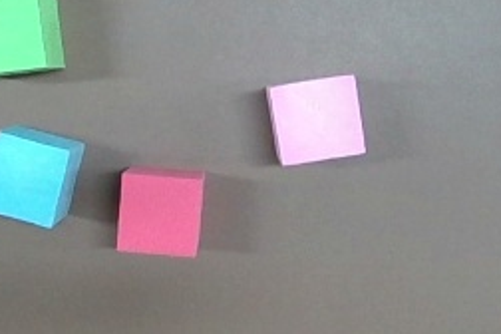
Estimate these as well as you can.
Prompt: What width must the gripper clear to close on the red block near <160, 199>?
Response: around 6.1 cm

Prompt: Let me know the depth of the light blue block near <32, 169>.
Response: around 57.3 cm

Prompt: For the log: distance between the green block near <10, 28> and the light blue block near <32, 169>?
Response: around 10.4 cm

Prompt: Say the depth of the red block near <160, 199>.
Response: around 57.4 cm

